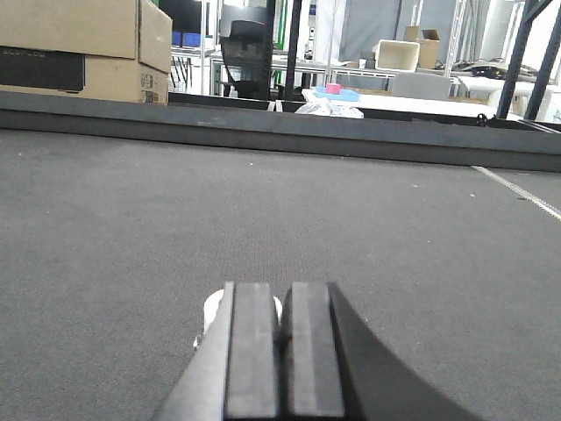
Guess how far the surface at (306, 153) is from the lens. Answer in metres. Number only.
0.990
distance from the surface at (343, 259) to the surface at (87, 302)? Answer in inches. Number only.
10.8
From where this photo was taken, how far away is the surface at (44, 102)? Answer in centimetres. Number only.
93.1
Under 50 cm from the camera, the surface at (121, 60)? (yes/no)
No.
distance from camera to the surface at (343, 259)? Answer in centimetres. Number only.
50.8
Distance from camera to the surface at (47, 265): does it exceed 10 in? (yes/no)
Yes.
